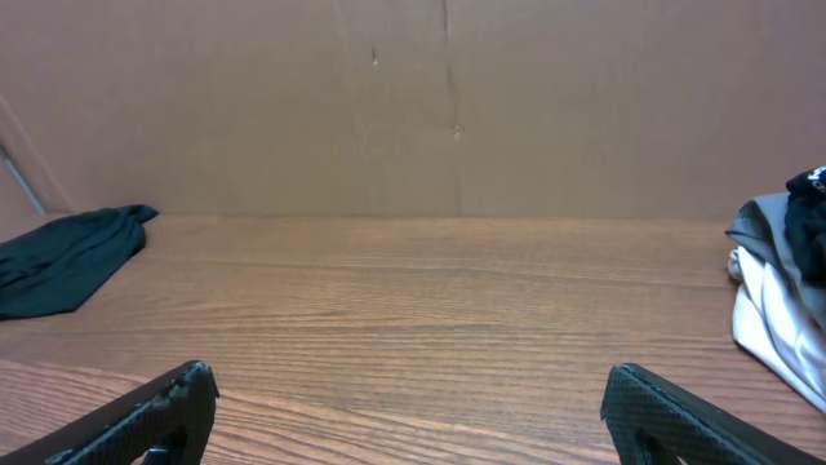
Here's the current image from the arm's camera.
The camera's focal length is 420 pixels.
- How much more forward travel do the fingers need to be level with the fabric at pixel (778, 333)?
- 186 mm
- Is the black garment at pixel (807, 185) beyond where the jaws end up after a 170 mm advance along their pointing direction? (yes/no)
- Yes
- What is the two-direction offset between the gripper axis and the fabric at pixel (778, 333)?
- Right: 281 mm / down: 132 mm
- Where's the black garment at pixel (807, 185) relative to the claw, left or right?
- Right
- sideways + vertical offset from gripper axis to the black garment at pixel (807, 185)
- Right: 326 mm / down: 37 mm
